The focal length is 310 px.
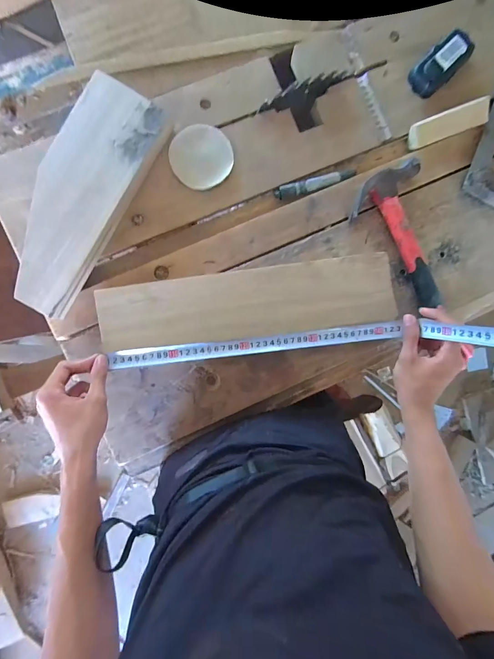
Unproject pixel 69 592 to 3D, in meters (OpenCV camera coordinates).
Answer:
(-0.184, 0.272, 0.318)

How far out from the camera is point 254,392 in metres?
0.48

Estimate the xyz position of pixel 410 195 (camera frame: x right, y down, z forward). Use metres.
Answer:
(0.267, -0.219, 0.501)

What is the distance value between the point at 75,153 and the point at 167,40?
262mm

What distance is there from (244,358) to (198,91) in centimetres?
41.6

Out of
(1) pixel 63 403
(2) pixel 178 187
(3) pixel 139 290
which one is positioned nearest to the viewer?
(1) pixel 63 403

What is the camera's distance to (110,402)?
0.46m

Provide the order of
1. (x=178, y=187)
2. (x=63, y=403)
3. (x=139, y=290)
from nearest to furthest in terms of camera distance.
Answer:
1. (x=63, y=403)
2. (x=139, y=290)
3. (x=178, y=187)

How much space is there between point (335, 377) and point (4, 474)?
1465mm

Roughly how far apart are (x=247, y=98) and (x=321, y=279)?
30.8 cm

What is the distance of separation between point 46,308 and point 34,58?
1.513 feet

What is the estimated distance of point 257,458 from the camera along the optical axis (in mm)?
395

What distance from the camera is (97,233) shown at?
43.1 centimetres

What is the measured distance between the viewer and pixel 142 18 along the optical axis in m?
0.50

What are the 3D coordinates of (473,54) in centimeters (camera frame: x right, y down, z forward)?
(36.2, -44.0, 49.3)

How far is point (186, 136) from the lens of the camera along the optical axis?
465mm

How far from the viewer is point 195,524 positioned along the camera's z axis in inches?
12.36

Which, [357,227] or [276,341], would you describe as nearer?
[276,341]

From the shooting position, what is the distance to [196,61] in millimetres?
487

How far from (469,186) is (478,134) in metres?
0.10

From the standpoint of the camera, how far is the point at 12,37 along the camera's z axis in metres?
0.51

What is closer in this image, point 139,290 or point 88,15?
point 139,290

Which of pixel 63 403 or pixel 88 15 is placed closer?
pixel 63 403
